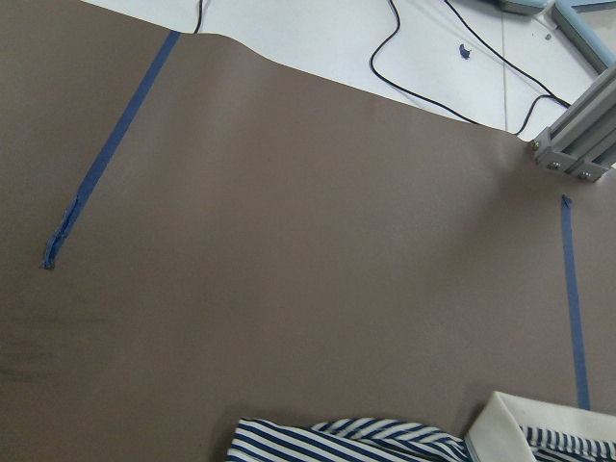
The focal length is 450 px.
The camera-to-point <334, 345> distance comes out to 31.5 cm.
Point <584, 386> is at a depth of 34.0 cm.
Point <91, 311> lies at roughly 29.1 cm from the camera.
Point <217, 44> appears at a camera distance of 43.0 cm.
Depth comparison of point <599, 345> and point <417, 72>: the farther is point <417, 72>.
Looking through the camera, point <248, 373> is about 29.3 cm away.
